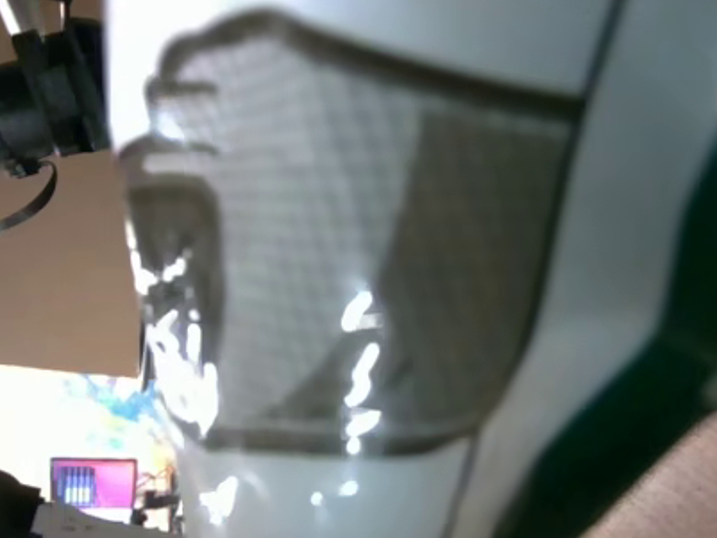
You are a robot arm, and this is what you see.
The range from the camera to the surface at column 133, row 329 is 99.6 cm.
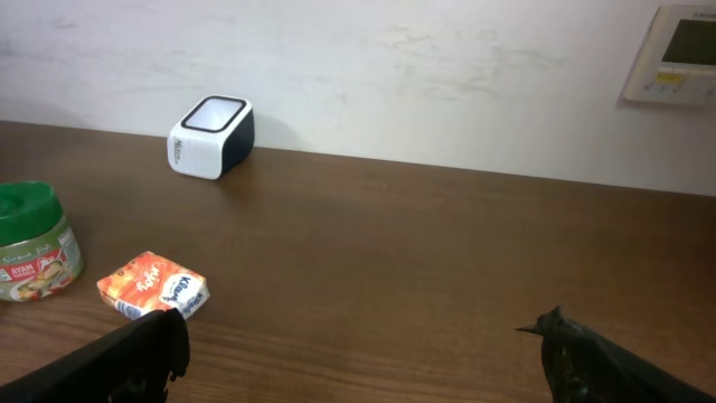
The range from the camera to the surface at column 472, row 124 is 58.0 cm.
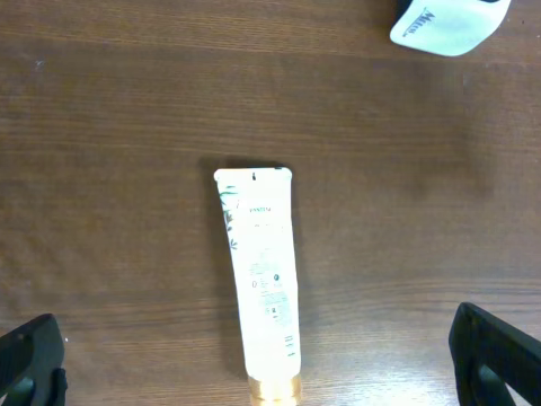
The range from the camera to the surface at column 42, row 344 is 8.3 cm.
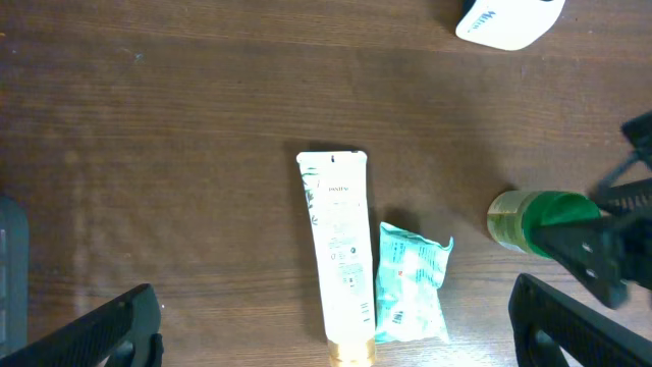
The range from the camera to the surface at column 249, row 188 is 34.8 cm.
